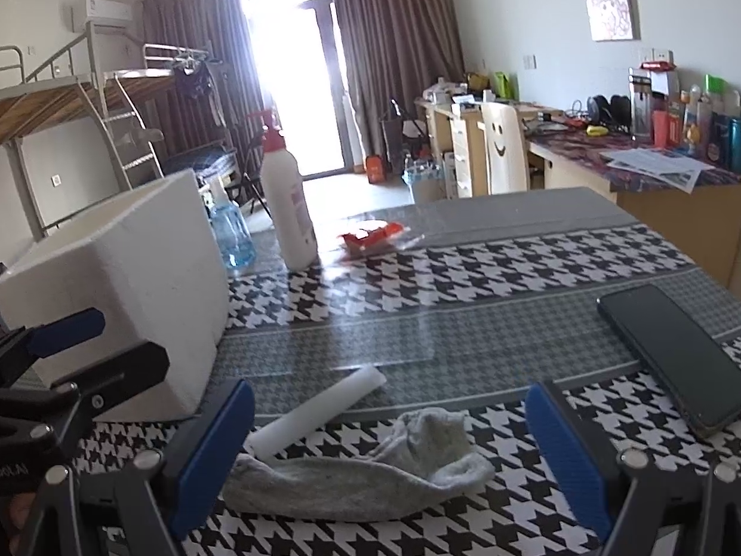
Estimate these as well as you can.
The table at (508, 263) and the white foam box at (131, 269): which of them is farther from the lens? table
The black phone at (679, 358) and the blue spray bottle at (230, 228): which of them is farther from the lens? blue spray bottle
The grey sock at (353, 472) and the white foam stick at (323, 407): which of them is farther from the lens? white foam stick
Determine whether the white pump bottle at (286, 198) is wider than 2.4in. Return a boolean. false
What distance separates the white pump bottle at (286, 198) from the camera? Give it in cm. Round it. 40
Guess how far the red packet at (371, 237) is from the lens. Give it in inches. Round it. 17
